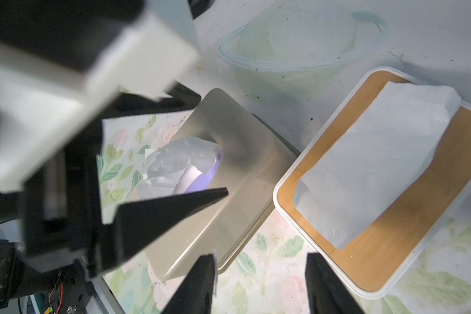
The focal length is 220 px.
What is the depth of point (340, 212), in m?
0.152
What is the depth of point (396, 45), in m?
0.291
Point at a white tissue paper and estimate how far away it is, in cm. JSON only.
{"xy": [381, 156], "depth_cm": 15.9}
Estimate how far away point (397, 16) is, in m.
0.303
